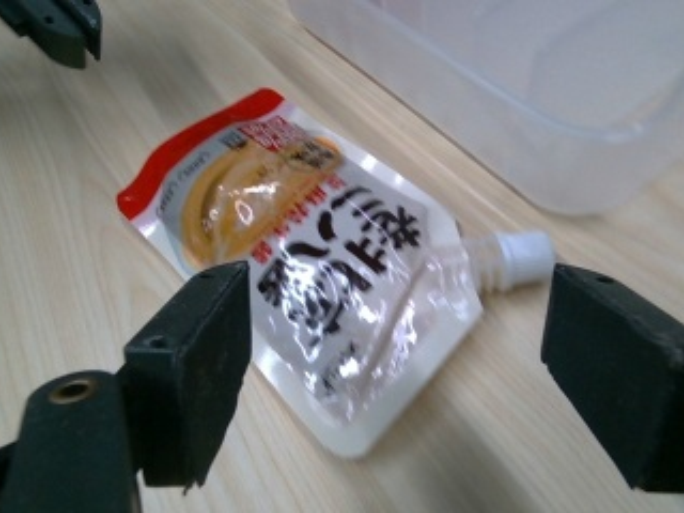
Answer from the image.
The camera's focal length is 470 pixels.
Point (259, 142) — depth?
Answer:
19.9 cm
Depth reading at point (172, 92)?
Answer:
26.4 cm
Point (20, 368) is how far from the camera?
Answer:
18.6 cm
From where this photo was taken, how far away is point (300, 212)?
Answer:
16.9 cm
What depth would a depth sensor at the camera report for point (509, 184)?
Answer:
18.3 cm
From this vantage point, how far off is point (343, 169)?
Answer:
18.5 cm
what depth is point (84, 244) at
Answer:
21.6 cm
dist point (259, 142) to point (84, 244)?
Answer:
9.5 cm
